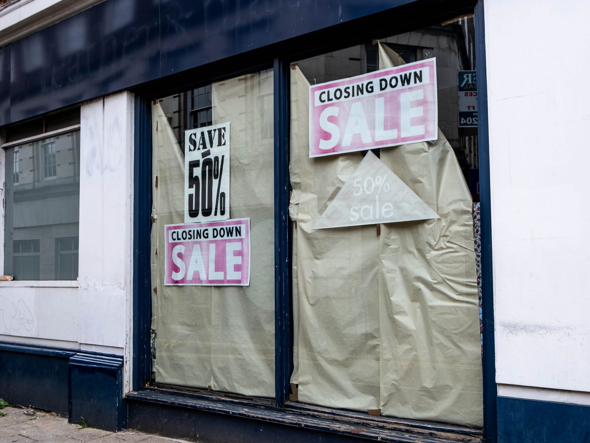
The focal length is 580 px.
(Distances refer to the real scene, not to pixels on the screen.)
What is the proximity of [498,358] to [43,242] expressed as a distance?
5.78m

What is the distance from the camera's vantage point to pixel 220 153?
5.73 meters

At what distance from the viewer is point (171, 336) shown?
6.07 metres

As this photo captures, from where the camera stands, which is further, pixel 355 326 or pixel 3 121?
pixel 3 121

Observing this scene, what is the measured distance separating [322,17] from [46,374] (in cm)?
517

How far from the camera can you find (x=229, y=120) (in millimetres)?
5709

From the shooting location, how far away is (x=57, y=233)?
284 inches

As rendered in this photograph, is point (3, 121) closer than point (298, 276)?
No

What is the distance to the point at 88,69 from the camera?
6.59 meters

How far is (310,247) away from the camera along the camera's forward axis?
16.6 feet

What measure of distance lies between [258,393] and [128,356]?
1.65 metres

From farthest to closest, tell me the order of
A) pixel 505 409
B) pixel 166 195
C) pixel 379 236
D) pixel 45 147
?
pixel 45 147 > pixel 166 195 > pixel 379 236 > pixel 505 409

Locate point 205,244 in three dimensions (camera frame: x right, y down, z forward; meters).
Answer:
(-0.88, 0.23, 5.74)

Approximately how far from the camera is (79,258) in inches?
262

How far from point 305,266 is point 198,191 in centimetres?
150

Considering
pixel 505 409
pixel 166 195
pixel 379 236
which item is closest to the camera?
pixel 505 409

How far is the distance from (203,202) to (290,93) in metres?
1.40

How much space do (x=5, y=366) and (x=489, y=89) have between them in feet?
21.9

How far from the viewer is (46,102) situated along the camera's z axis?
706 cm

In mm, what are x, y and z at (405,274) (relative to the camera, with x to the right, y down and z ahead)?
(862, 408, 4529)

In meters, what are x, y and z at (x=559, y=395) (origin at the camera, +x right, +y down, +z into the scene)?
(1.63, 1.07, 3.60)

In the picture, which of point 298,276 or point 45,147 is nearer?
point 298,276

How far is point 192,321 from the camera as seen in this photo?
19.3 feet
